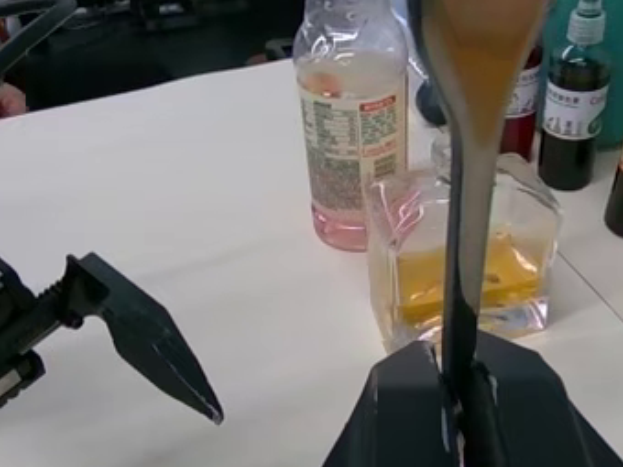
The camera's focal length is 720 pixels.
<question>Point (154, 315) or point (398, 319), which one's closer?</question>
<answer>Point (154, 315)</answer>
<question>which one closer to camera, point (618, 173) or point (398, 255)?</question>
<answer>Point (398, 255)</answer>
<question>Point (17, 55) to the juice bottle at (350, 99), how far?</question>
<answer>0.21 meters</answer>
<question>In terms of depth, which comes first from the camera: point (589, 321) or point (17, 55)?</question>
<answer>Point (17, 55)</answer>
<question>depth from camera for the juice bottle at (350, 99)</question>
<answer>0.40 meters</answer>
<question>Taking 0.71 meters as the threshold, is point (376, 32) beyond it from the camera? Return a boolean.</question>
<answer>False</answer>
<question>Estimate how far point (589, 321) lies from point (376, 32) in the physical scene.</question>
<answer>0.20 meters</answer>
